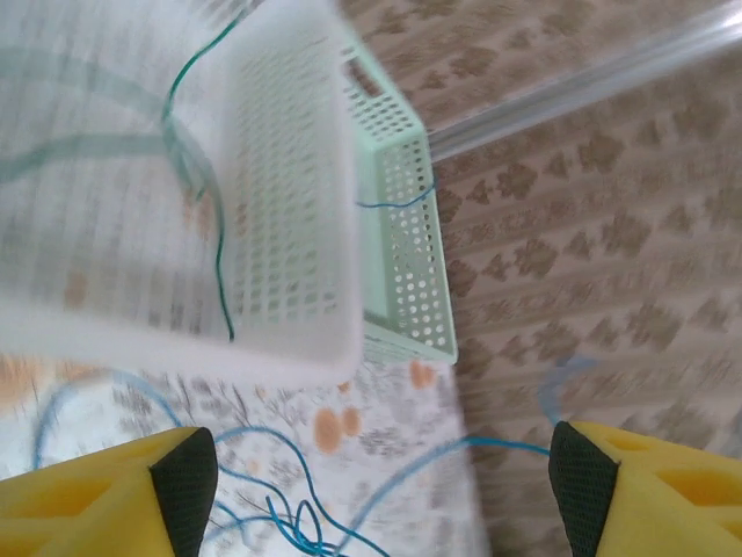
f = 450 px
(1) How far forward along the approach axis does the white basket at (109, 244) sit relative to the gripper's fingertips in m?
Solution: About 0.173 m
(2) Which way should the end effector shift to line up with the white basket, left or right?
Solution: Left
